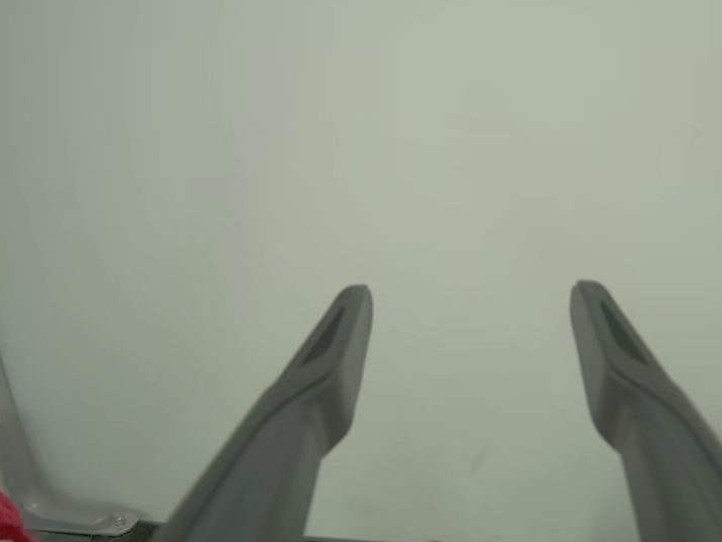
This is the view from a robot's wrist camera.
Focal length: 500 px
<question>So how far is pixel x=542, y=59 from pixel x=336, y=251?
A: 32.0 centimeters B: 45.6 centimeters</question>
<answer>A</answer>
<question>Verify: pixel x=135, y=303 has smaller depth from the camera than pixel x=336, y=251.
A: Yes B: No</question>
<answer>B</answer>
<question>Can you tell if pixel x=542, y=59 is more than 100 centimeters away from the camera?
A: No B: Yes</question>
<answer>A</answer>
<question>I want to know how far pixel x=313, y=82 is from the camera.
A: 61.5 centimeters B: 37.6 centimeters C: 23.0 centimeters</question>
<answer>A</answer>
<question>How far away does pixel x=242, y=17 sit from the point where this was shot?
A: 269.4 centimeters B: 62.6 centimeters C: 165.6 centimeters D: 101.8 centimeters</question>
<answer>B</answer>
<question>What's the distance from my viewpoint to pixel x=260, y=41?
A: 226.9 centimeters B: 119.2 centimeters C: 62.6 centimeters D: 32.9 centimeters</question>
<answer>C</answer>
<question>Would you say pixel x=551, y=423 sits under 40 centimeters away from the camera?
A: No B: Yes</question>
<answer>A</answer>
